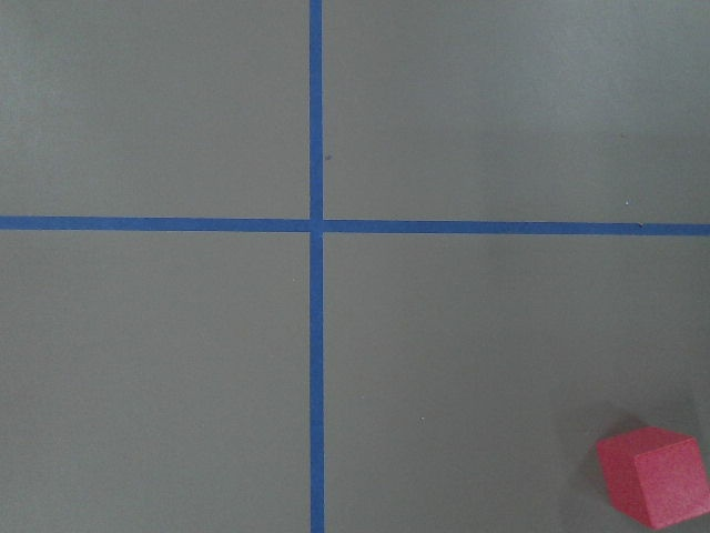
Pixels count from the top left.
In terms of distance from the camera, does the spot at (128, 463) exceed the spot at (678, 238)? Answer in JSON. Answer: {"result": false}
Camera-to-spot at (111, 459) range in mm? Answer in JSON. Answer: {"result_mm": 362}
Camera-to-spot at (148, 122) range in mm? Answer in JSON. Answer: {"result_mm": 392}
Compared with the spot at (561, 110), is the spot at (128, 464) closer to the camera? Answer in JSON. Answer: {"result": true}
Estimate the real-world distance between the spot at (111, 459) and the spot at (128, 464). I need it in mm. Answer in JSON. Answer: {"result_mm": 12}
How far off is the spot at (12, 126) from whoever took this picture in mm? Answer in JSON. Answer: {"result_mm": 382}
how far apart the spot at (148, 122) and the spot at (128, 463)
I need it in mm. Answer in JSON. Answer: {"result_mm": 250}
